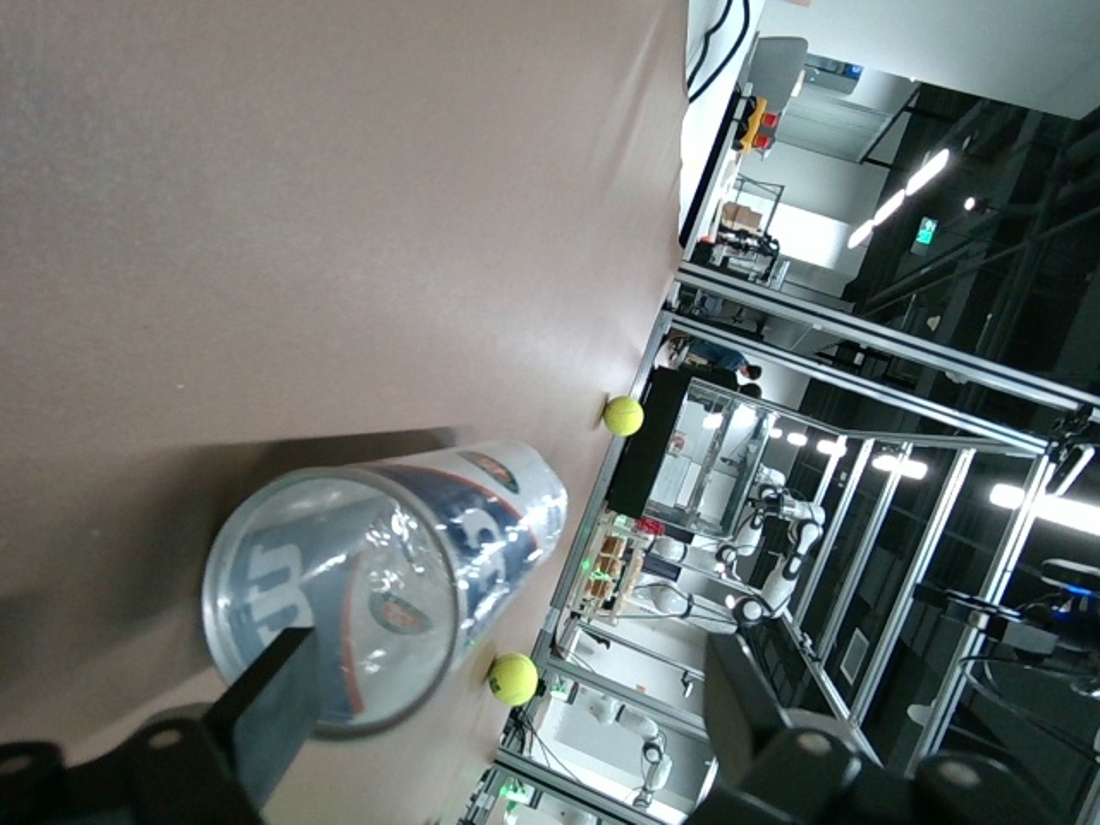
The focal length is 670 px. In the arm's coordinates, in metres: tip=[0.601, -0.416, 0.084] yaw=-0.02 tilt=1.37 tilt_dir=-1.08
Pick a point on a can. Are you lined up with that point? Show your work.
Can: at (399, 557)
Spot straight below the gripper: (200, 537)
Gap right in the picture ~ 0.019 m
Gap up in the picture ~ -0.028 m
Picture right, in the arm's axes = (cos(yaw), sin(yaw)) = (cos(-0.02), sin(-0.02)) = (1.000, -0.020)
Picture up, in the arm's axes = (-sin(yaw), cos(yaw)) = (0.020, 1.000)
Move = gap right * picture right + gap up * picture up = 0.019 * (1.000, -0.020) + (-0.028) * (0.020, 1.000) = (0.018, -0.028) m
Target = tip + move = (0.601, -0.416) + (0.018, -0.028) = (0.619, -0.444) m
Distance to move = sqrt(0.018**2 + (-0.028)**2) = 0.033 m
Lined up (within 0.02 m)? 0.033 >= 0.02, so no
